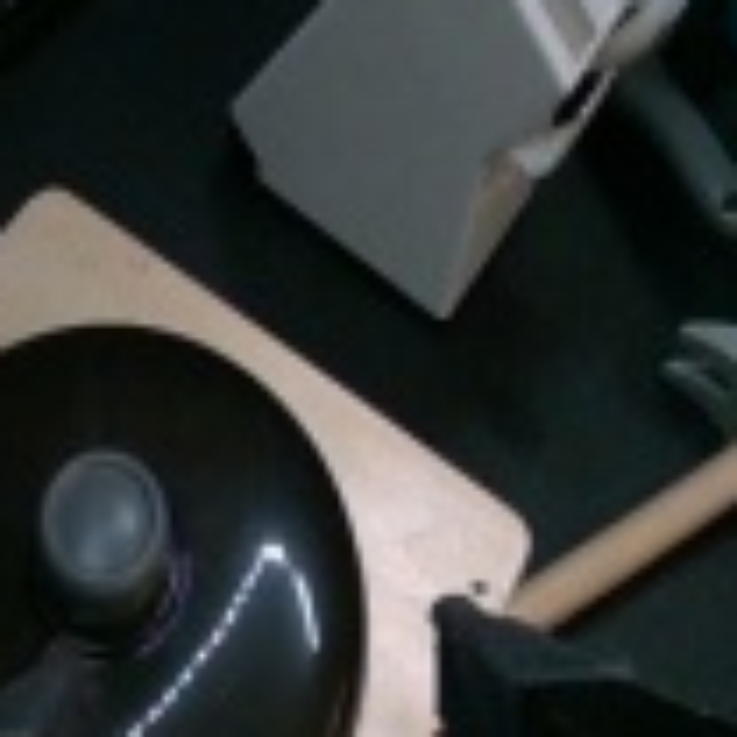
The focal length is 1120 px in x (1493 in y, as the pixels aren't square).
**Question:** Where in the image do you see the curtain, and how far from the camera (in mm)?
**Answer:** No curtain visible.

**Question:** Give the pixel coordinates of the black lidded pot.
**Answer:** <131, 648>

